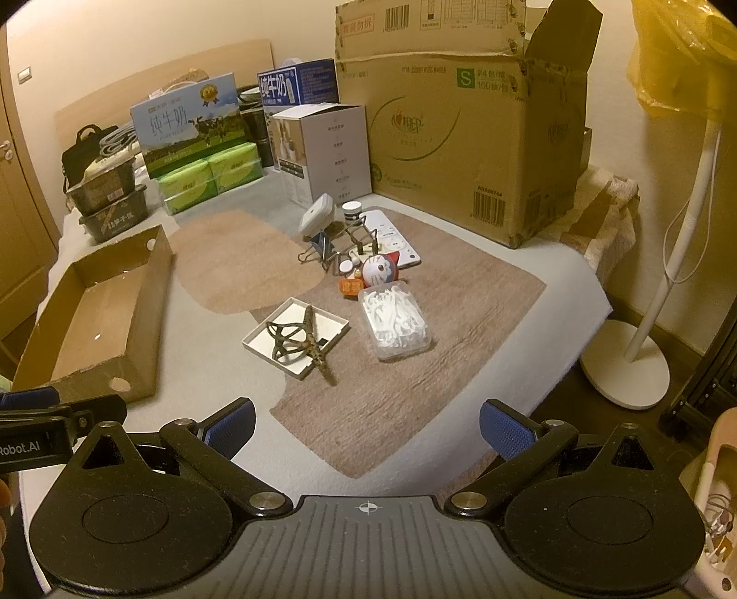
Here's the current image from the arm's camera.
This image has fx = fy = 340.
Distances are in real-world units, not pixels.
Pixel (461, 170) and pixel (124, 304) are 564 millimetres apart.
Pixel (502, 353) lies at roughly 335 millimetres from the camera.
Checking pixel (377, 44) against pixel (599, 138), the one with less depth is pixel (377, 44).
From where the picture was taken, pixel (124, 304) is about 453 millimetres away.
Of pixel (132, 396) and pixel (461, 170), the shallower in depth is pixel (132, 396).
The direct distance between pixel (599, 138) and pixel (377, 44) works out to 696 millimetres.
